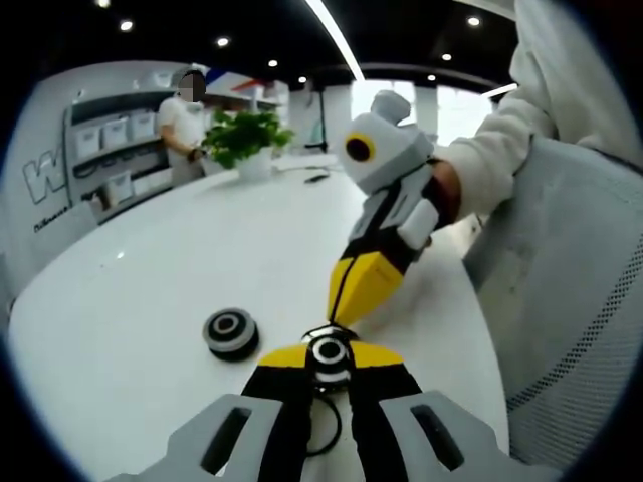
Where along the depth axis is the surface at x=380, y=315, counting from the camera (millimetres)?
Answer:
It's about 169mm away.
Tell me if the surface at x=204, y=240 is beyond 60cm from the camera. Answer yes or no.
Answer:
No.
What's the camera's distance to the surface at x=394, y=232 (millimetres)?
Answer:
The depth is 129mm.
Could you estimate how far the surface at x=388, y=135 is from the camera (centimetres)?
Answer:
I'd say 14.8cm.
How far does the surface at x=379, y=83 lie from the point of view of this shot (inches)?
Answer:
155.0in from the camera.
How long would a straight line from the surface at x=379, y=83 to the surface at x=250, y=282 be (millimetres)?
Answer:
It comes to 5605mm.
